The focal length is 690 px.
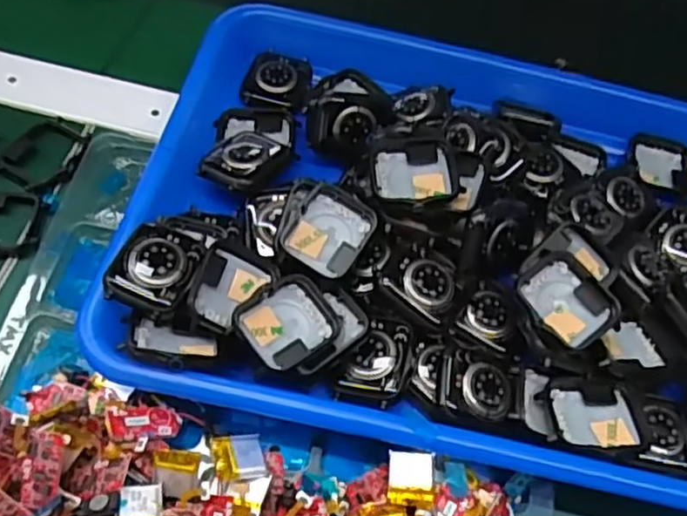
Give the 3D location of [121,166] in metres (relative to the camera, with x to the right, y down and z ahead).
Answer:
(-0.124, -0.051, 0.381)

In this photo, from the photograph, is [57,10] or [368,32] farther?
[57,10]

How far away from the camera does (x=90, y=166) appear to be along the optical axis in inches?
14.67

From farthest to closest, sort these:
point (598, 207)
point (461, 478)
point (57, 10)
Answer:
point (57, 10) > point (598, 207) > point (461, 478)

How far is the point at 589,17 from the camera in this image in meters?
2.059

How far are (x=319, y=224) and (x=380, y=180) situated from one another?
1.46 inches

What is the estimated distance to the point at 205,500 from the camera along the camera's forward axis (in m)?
0.268

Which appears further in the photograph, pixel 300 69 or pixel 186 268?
pixel 300 69

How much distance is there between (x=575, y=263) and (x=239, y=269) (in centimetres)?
15.7

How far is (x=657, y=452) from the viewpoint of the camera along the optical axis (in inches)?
11.99

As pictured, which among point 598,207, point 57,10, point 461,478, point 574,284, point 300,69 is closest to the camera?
point 461,478

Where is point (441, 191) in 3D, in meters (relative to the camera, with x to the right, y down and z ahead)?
(0.048, -0.033, 0.336)

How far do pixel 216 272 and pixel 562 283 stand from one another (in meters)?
0.160

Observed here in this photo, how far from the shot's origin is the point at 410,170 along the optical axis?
34.3cm

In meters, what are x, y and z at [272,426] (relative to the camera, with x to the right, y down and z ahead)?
(-0.032, 0.077, 0.314)

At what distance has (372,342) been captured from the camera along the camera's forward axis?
311 mm

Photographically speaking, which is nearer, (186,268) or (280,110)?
(186,268)

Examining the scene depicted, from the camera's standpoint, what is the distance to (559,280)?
12.61 inches

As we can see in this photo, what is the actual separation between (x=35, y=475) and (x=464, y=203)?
22.0cm

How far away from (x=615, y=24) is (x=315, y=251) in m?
2.021

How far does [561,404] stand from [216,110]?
23.5cm

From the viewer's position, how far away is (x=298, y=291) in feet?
1.025

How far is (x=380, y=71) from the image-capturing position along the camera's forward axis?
43.7 cm
